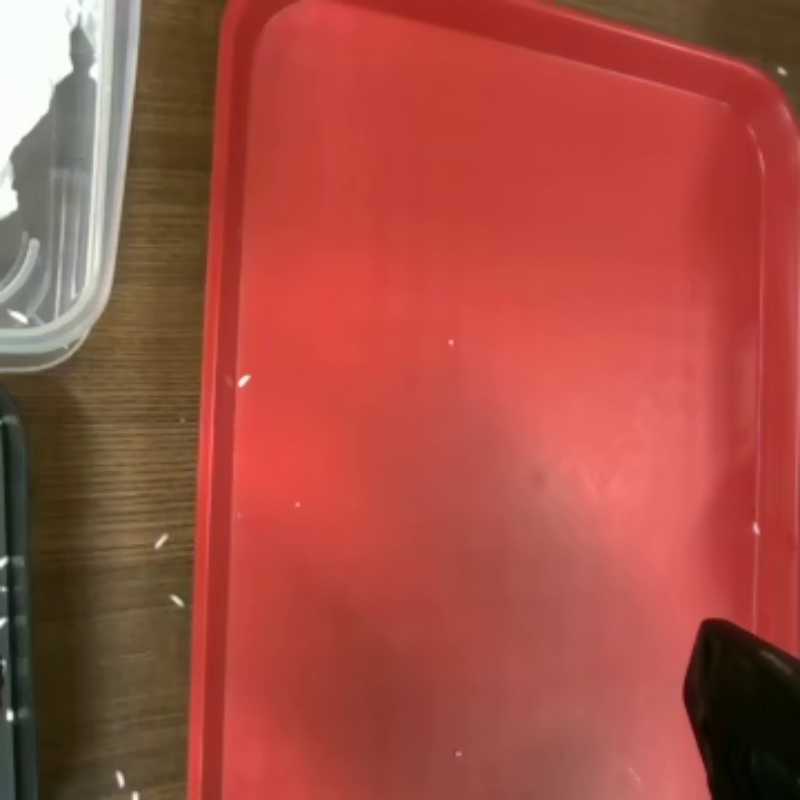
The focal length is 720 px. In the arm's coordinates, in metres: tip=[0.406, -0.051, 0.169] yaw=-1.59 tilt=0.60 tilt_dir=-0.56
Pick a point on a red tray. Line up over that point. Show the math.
Red tray: at (507, 345)
Going straight down, the gripper lands at: (176, 515)
Gap right in the image ≈ 0.140 m
Gap up in the image ≈ 0.070 m
Image right, in the arm's axes = (cos(yaw), sin(yaw)) = (cos(-1.59), sin(-1.59)) = (-0.019, -1.000)
Image up, in the arm's axes = (-sin(yaw), cos(yaw)) = (1.000, -0.019)
Move = gap right × image right + gap up × image up = 0.140 × (-0.019, -1.000) + 0.070 × (1.000, -0.019) = (0.067, -0.141) m
Target = tip + move = (0.406, -0.051) + (0.067, -0.141) = (0.473, -0.192) m
Distance to move = √(0.067² + (-0.141)²) = 0.156 m
Lined up already (within 0.02 m)? 0.156 ≥ 0.02, so no
